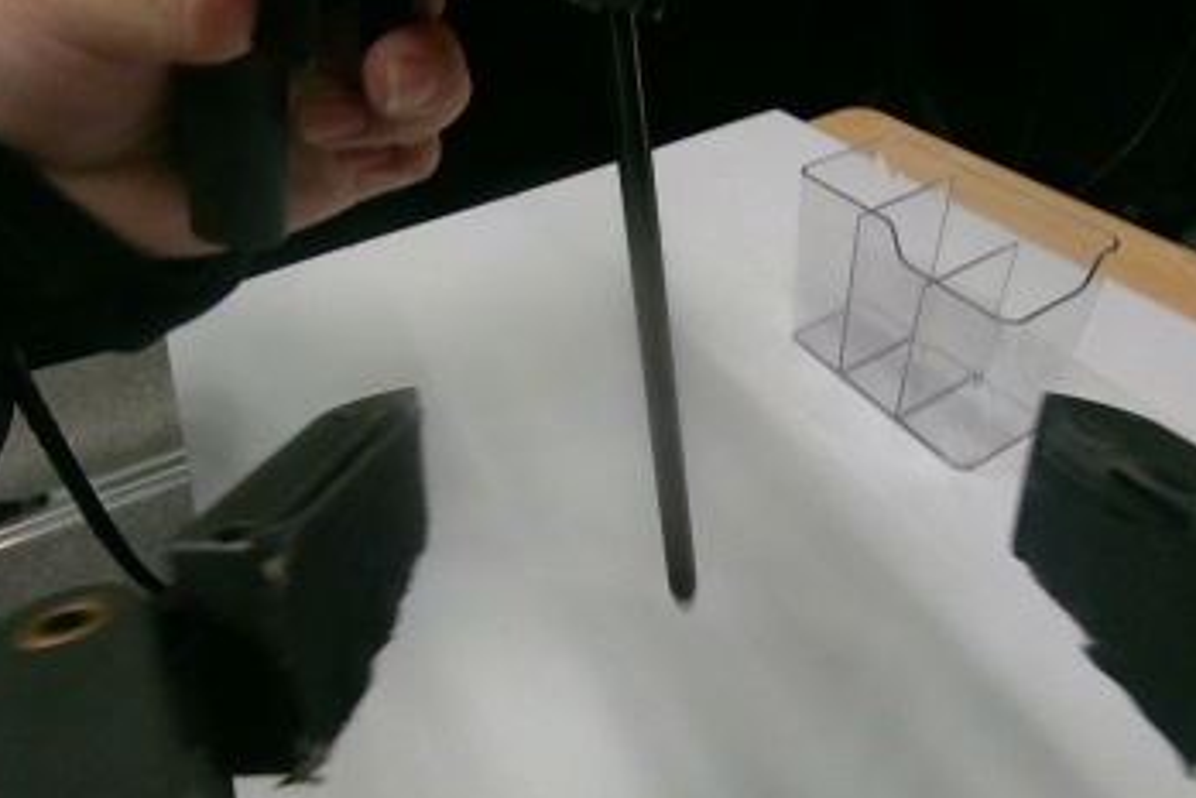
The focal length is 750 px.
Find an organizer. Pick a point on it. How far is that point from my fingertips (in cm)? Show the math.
Where the fingertips would meet: at (705, 440), depth ≈ 11.2 cm
Organizer: at (926, 217), depth ≈ 35.7 cm
Forward = object depth - fingertip depth = 35.7 - 11.2 = 24.5 cm
Right of the fingertips ≈ 12.6 cm
Down from the fingertips ≈ -9.3 cm
Total distance = √(forward² + right² + down²) = √(24.5² + 12.6² + (-9.3)²) = 29.1 cm
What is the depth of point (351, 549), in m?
0.074
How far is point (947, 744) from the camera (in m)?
0.253
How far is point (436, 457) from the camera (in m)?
0.372
